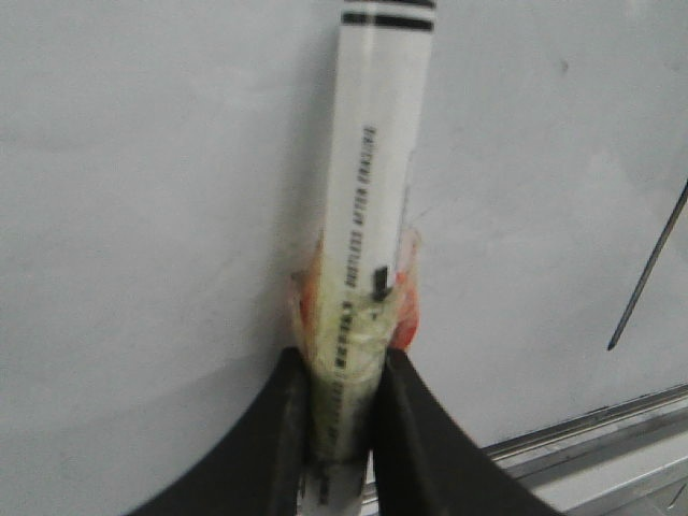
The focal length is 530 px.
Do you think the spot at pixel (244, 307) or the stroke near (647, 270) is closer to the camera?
The spot at pixel (244, 307)
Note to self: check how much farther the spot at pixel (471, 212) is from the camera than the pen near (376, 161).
4 centimetres
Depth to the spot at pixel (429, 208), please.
12 centimetres
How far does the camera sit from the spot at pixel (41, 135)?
8 centimetres
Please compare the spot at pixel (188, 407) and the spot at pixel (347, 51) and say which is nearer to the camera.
The spot at pixel (347, 51)
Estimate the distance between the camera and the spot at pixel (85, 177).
9 centimetres
